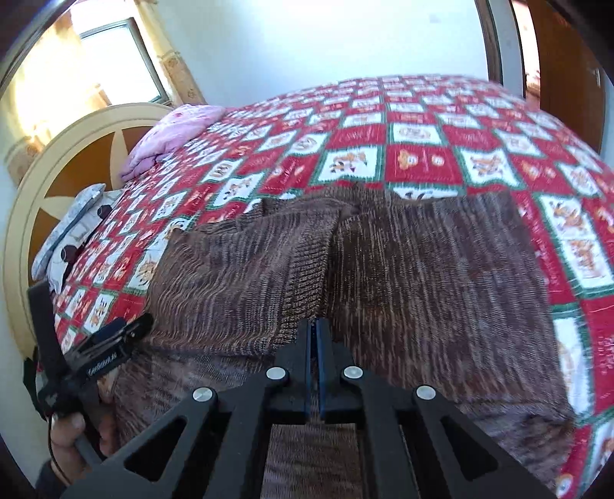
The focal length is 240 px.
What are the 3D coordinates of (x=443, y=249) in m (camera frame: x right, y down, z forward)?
(0.095, -0.011, 0.149)

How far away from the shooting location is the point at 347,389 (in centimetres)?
6.9

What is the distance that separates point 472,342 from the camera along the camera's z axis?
0.354ft

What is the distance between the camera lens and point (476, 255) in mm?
136

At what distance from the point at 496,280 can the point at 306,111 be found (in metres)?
0.632

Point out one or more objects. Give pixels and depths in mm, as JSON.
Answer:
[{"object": "sweater", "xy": [422, 276], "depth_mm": 145}]

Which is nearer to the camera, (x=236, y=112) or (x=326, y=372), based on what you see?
(x=326, y=372)

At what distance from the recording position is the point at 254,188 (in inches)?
13.18

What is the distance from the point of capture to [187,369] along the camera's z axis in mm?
155

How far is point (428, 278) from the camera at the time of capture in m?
0.142

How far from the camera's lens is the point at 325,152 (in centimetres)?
32.6

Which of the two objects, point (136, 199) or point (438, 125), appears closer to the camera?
point (438, 125)

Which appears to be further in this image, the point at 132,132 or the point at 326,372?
the point at 132,132

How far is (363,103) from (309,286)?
0.554 metres

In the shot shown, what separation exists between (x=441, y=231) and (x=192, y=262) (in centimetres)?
23.9

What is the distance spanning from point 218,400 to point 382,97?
690mm

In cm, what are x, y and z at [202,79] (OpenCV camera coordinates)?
(-92.6, -159.3, 140.7)

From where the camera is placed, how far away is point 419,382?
10.8 centimetres
